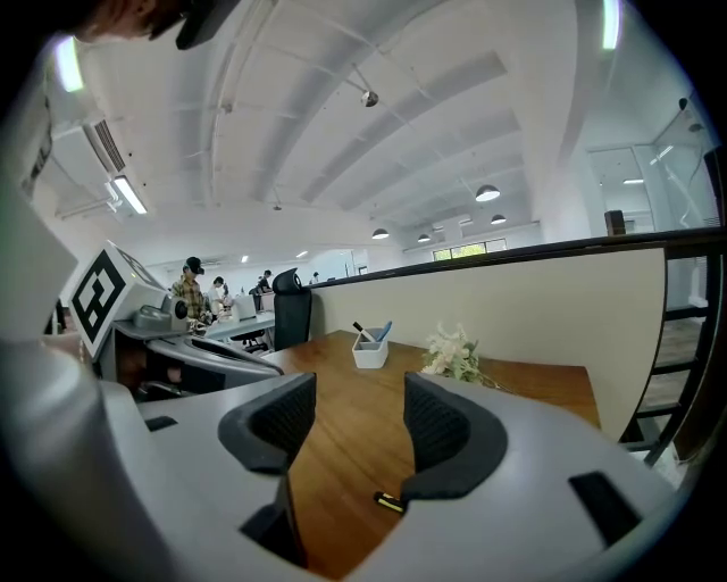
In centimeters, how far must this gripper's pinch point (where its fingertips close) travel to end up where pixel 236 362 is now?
8.9

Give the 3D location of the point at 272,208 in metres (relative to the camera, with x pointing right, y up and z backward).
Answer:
(-2.427, 2.154, -4.106)

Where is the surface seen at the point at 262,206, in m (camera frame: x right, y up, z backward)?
(-2.627, 2.177, -3.956)

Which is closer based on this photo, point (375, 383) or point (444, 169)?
point (375, 383)

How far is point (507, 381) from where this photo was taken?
0.933 feet

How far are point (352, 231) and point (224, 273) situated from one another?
4.031m

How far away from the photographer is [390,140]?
8.939 feet

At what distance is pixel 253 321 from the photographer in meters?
1.626

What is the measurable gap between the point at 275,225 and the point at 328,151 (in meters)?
2.333

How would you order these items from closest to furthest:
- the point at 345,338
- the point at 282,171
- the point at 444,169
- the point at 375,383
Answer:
the point at 375,383 → the point at 345,338 → the point at 282,171 → the point at 444,169

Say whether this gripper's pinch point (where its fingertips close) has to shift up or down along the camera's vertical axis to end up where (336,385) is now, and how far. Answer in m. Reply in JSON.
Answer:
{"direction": "down", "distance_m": 0.207}

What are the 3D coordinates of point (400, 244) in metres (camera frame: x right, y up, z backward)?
(1.426, 1.596, -6.158)

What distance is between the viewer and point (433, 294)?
0.538 metres

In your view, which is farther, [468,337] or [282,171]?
[282,171]

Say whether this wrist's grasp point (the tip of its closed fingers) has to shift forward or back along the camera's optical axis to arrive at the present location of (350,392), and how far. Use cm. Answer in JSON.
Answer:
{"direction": "forward", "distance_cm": 27.6}

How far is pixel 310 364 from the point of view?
1.866ft

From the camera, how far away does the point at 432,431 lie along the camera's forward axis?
0.211 ft

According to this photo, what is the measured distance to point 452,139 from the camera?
2555 millimetres

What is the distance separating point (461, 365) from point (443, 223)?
21.483 ft

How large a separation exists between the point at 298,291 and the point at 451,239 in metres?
6.001

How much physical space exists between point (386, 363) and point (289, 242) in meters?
4.612

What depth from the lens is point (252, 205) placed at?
3799 millimetres

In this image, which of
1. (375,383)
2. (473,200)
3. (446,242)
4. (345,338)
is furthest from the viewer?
(446,242)

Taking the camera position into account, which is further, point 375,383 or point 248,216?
point 248,216

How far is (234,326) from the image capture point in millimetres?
1453

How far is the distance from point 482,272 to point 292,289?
3.412ft

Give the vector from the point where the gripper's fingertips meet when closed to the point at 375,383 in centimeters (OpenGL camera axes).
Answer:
(4.2, -19.1, -29.9)
